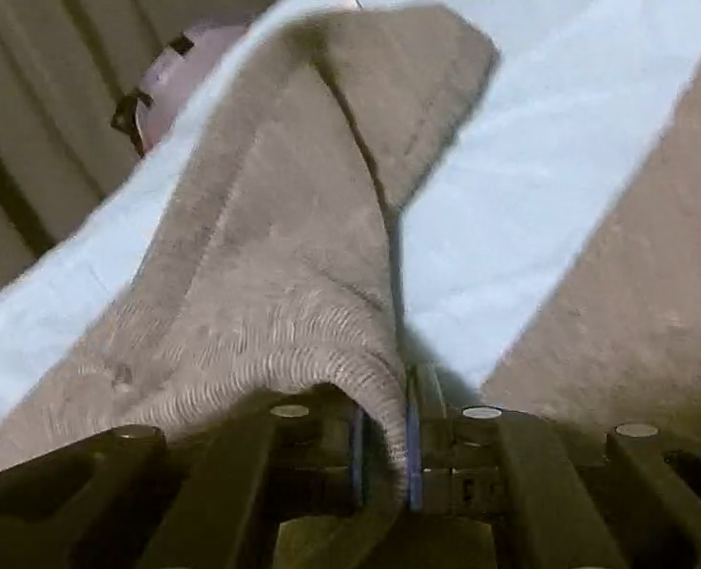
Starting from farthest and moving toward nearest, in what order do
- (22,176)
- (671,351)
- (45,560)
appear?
(22,176), (671,351), (45,560)

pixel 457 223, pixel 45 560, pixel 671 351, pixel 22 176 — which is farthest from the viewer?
pixel 22 176

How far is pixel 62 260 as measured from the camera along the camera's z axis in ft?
0.995

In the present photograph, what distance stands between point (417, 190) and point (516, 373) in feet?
0.218

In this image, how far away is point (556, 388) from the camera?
0.134 metres

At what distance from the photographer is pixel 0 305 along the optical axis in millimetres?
314

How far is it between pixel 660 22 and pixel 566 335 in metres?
0.108

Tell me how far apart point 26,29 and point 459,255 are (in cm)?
91.4

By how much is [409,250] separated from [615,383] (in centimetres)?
6.9

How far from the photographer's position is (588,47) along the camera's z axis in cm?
19.4

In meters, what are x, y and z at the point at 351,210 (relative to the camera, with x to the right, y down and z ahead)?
(0.000, -0.018, 0.171)

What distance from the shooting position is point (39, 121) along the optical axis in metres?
0.924

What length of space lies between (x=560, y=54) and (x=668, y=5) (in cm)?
3.8

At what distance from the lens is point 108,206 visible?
0.314 metres

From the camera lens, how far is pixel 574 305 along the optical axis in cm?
14.3

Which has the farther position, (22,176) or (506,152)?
(22,176)

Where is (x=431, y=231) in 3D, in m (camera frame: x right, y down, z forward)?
(0.021, -0.013, 0.180)

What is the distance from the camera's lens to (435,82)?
20.0 cm

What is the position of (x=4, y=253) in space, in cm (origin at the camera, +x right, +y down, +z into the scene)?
(-50.6, -3.6, 94.7)

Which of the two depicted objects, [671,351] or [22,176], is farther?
[22,176]

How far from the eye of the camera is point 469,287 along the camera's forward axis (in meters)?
0.163

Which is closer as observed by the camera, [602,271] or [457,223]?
[602,271]
